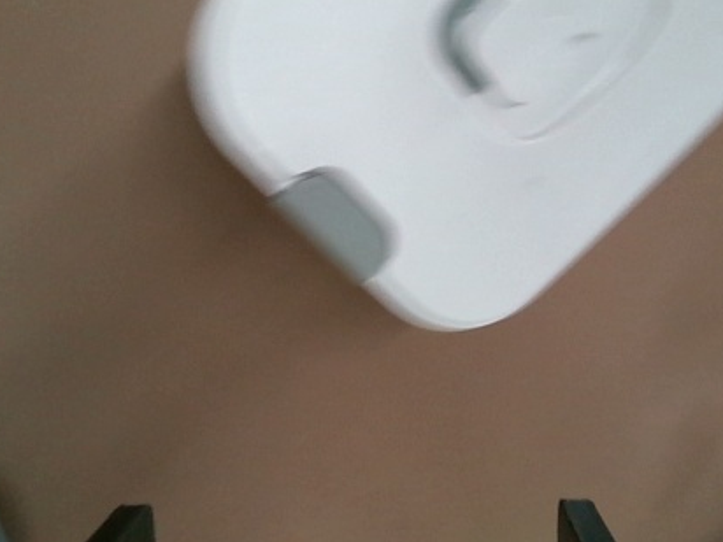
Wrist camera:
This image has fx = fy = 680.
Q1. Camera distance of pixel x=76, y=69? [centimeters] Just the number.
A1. 44.1

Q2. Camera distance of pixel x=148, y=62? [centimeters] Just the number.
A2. 45.0

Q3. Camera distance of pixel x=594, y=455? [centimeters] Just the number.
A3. 64.4

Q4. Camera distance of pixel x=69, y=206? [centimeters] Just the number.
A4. 46.6

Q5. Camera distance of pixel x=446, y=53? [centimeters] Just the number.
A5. 33.8

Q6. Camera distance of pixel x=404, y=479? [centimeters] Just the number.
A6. 59.9

